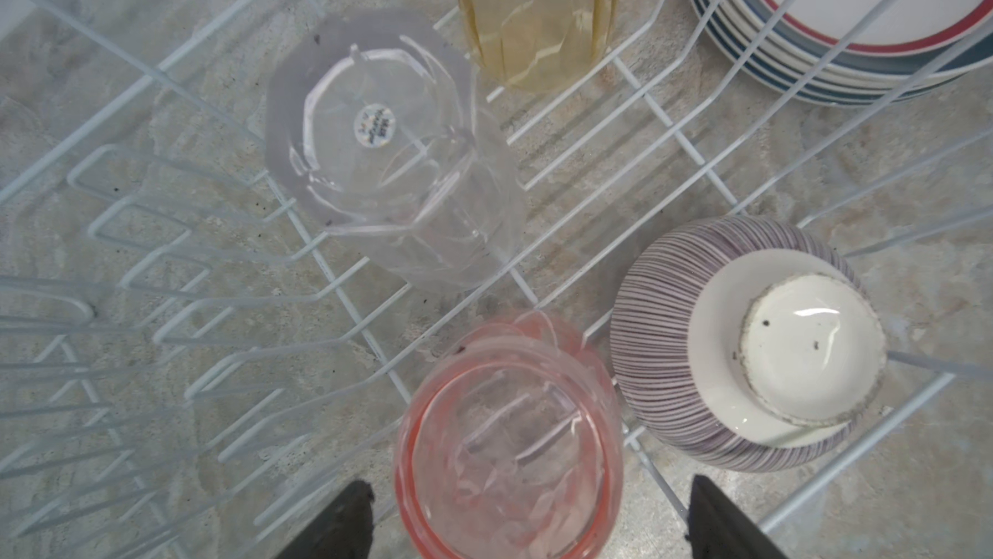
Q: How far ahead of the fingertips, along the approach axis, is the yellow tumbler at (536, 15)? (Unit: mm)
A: 127 millimetres
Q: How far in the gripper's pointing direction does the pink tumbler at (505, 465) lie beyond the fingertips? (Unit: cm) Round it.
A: 1 centimetre
